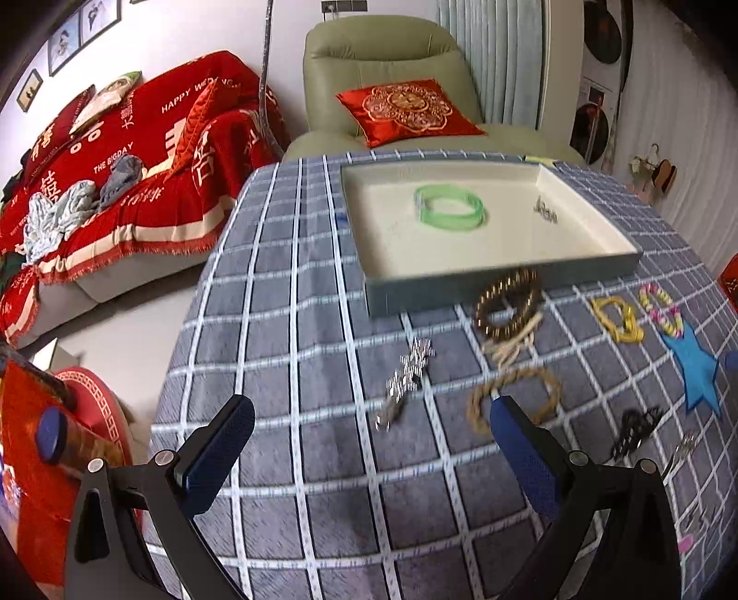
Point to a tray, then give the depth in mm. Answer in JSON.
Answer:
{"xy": [461, 289], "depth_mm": 184}

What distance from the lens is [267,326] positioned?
0.197 m

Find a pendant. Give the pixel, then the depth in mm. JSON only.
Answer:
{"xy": [544, 213], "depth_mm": 280}

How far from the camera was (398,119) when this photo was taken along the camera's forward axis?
748mm

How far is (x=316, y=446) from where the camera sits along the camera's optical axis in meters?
0.142

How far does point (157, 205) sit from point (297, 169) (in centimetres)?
68.3

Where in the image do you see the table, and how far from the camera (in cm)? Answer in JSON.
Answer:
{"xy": [295, 259], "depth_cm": 24.3}

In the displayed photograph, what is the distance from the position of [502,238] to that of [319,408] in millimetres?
217

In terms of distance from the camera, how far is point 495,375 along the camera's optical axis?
0.161 metres

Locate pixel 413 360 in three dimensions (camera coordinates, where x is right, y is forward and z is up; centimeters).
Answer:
(2.5, 17.1, -2.7)

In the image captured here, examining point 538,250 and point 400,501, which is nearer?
point 400,501

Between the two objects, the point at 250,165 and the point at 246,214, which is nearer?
the point at 246,214

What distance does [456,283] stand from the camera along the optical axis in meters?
0.178

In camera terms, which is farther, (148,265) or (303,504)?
(148,265)

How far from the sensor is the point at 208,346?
0.184 m

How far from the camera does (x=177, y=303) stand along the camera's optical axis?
98.8 centimetres

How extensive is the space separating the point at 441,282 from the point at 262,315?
131mm

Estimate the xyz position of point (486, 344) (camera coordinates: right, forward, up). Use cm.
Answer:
(7.5, 17.5, -1.9)

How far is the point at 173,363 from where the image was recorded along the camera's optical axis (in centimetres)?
17.4

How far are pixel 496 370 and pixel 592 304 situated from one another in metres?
0.122

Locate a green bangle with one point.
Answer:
(450, 213)
